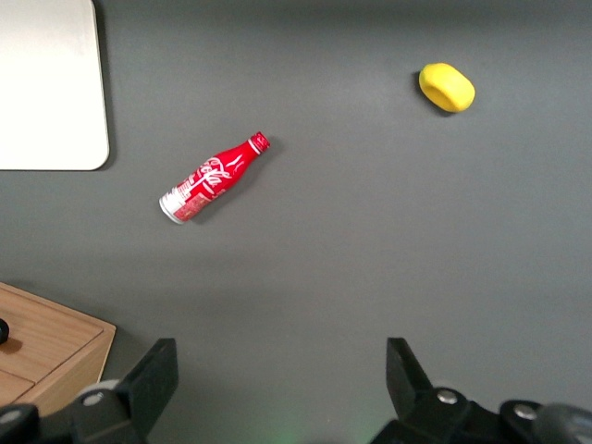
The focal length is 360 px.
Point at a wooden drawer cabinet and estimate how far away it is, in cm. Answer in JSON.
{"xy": [46, 355], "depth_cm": 50.4}
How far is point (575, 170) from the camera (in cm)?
55.4
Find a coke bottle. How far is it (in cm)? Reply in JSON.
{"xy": [211, 177], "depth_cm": 51.2}
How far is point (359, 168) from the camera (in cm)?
56.2
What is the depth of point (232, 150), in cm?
51.9
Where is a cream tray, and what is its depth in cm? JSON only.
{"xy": [46, 85], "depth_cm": 55.2}
